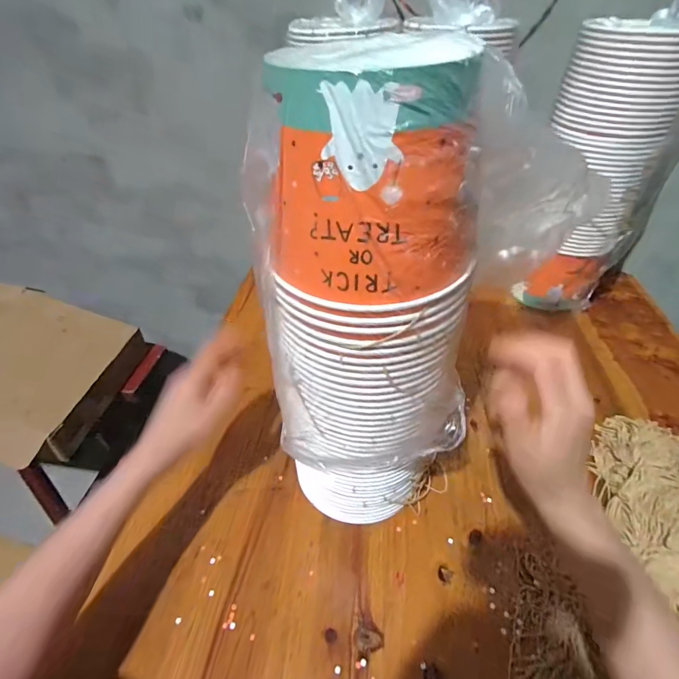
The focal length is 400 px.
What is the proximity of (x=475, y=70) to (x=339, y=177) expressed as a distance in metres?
0.088

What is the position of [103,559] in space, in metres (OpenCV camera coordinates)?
(-0.213, 0.198, 0.364)

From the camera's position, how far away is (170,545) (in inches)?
18.50

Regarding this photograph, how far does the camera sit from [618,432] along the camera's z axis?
553mm

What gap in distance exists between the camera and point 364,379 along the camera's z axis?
319 mm

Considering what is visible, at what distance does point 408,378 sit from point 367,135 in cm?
18.2

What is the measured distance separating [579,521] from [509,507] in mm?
211

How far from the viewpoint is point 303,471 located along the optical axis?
1.687ft

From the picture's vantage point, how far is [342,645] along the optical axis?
0.395 metres

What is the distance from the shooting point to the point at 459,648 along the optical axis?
1.288 ft

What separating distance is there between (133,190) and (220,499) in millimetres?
825

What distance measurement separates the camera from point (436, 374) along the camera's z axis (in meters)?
0.340

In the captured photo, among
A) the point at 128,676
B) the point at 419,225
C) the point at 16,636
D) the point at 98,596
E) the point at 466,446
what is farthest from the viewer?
the point at 466,446

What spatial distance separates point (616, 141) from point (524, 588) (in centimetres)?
61.0

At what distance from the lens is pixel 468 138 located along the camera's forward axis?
226 millimetres

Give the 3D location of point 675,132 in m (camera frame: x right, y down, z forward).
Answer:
(0.484, -0.298, 0.580)

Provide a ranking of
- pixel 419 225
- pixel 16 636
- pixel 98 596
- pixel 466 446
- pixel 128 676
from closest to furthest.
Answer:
pixel 419 225 → pixel 16 636 → pixel 128 676 → pixel 98 596 → pixel 466 446

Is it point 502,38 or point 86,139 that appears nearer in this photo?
point 502,38

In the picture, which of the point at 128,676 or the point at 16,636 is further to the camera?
the point at 128,676

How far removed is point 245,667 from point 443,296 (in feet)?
1.293

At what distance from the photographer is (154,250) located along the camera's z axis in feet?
3.477

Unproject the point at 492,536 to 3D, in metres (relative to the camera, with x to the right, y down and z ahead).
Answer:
(0.179, 0.230, 0.471)

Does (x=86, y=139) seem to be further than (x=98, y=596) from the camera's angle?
Yes
